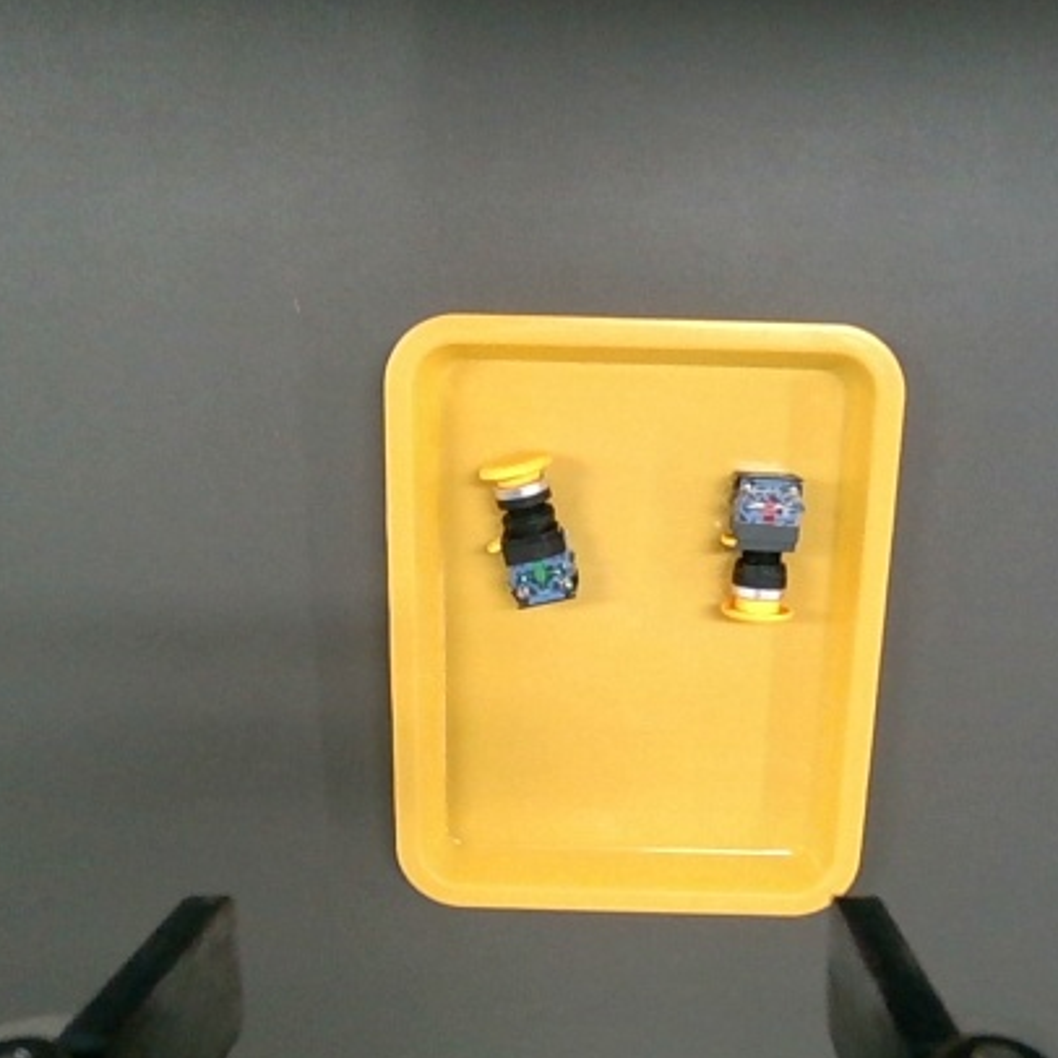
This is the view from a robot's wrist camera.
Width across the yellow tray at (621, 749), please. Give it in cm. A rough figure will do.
26cm, roughly.
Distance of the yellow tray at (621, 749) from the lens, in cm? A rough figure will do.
Depth: 59cm.
